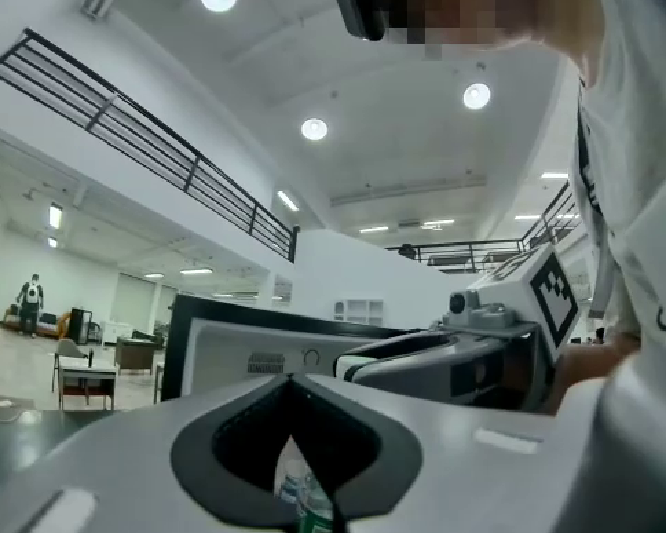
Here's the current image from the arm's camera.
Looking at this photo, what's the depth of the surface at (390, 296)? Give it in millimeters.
3872 millimeters or so.
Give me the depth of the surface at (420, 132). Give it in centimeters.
The camera is 406.2 centimeters from the surface at (420, 132).
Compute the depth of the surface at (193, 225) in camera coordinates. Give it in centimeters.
About 243.4 centimeters from the camera.
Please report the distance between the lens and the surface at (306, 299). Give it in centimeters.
About 445.8 centimeters from the camera.
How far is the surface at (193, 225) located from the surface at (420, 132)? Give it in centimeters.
My estimate is 480.4 centimeters.
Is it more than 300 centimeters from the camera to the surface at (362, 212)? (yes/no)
Yes.
